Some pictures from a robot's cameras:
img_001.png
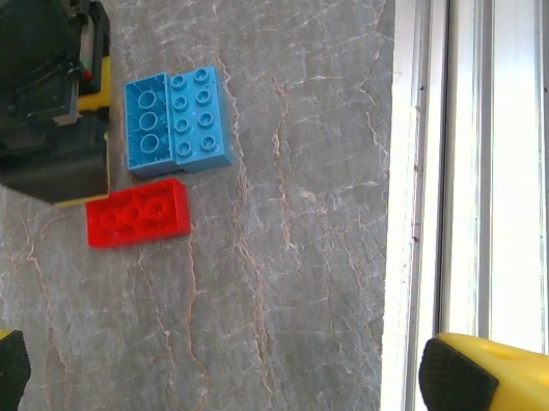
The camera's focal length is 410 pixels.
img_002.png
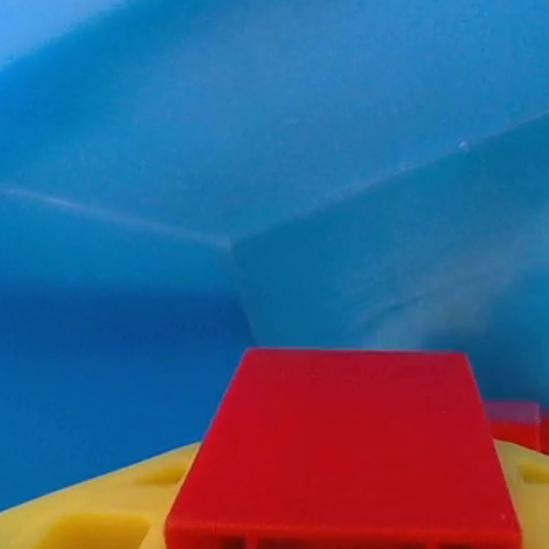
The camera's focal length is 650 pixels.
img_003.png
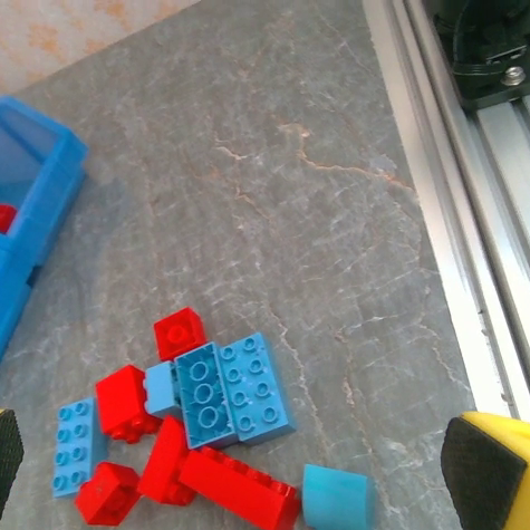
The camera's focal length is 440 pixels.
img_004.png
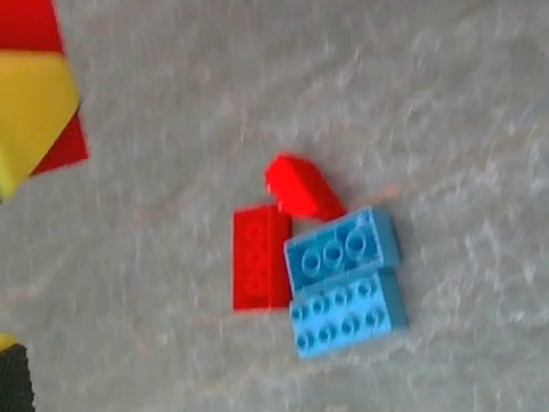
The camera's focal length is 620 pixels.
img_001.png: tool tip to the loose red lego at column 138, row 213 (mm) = 168
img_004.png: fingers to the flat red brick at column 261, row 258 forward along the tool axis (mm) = 244
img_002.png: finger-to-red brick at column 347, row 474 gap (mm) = 27
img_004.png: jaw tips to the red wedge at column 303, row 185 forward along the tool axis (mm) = 246
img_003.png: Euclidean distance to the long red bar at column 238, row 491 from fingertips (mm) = 167
